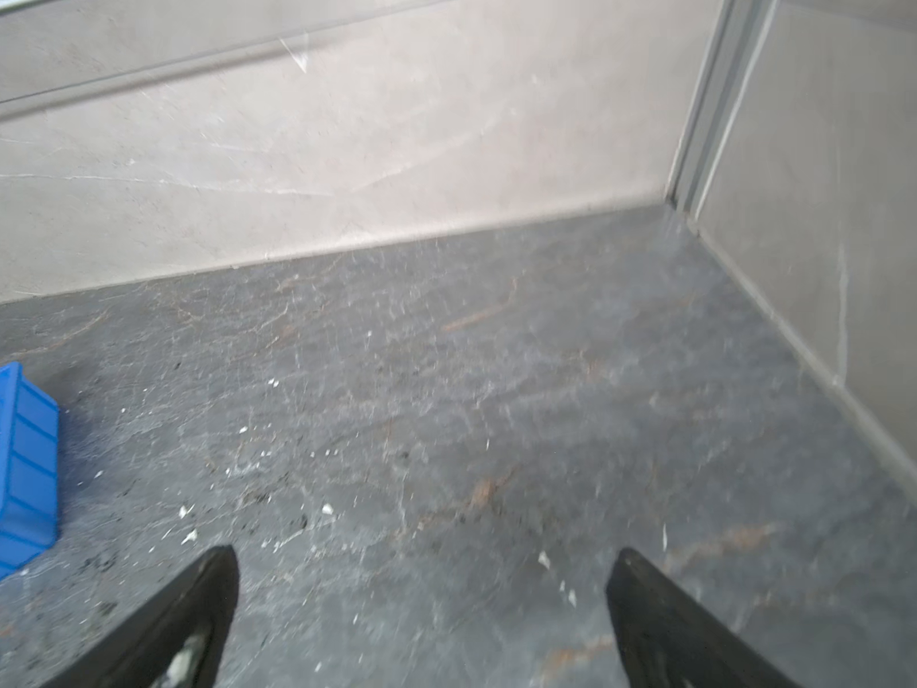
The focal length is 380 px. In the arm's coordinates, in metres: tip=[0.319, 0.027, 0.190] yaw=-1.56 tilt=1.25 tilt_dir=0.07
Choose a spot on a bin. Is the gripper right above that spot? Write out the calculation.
Bin: pixel (36, 453)
Spot straight below the gripper: (471, 668)
Gap right in the picture ≈ -0.380 m
Gap up in the picture ≈ 0.150 m
Picture right, in the arm's axes = (cos(yaw), sin(yaw)) = (cos(-1.56), sin(-1.56)) = (0.011, -1.000)
Picture up, in the arm's axes = (-sin(yaw), cos(yaw)) = (1.000, 0.011)
Move = gap right × picture right + gap up × picture up = -0.380 × (0.011, -1.000) + 0.150 × (1.000, 0.011) = (0.146, 0.382) m
New position = tip + move = (0.319, 0.027) + (0.146, 0.382) = (0.465, 0.409) m
Length of the move = √(0.146² + 0.382²) = 0.409 m
Lined up (within 0.02 m)? 0.409 ≥ 0.02, so no
